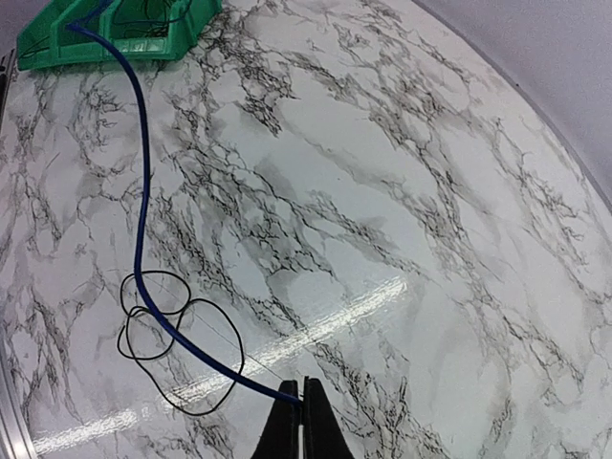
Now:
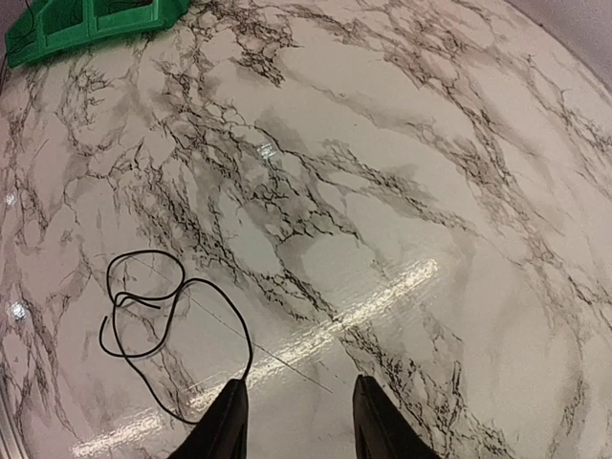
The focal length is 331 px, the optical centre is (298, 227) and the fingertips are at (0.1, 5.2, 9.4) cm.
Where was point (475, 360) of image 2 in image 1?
[419, 377]
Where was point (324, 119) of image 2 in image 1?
[313, 171]
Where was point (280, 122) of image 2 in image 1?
[275, 170]
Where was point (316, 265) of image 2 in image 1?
[298, 294]
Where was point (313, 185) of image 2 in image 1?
[299, 229]
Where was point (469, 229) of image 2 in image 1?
[423, 273]
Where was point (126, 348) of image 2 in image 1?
[136, 351]
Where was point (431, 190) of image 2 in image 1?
[395, 240]
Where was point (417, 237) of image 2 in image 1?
[379, 278]
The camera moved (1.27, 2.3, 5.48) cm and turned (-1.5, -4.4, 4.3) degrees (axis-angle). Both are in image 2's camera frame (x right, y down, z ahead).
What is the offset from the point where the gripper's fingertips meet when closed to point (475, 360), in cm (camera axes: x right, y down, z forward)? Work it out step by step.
Match in image 1: (419, 377)
Lens distortion: too large to triangulate
Estimated depth ≈ 17.5 cm
Right of the camera ≈ 11.1 cm
Down from the camera ≈ 8.4 cm
From the fingertips = (right, down, depth) - fingertips = (11.1, 8.4, 17.5) - (0.1, 5.2, 9.4) = (11.0, 3.2, 8.1) cm
Between the fingers? no
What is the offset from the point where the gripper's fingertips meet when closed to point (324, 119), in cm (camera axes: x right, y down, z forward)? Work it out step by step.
Match in image 1: (313, 171)
Lens distortion: too large to triangulate
Estimated depth ≈ 25.1 cm
Right of the camera ≈ 2.1 cm
Down from the camera ≈ -8.5 cm
From the fingertips = (right, down, depth) - fingertips = (2.1, -8.5, 25.1) - (0.1, 5.2, 9.4) = (2.0, -13.7, 15.7) cm
Between the fingers? no
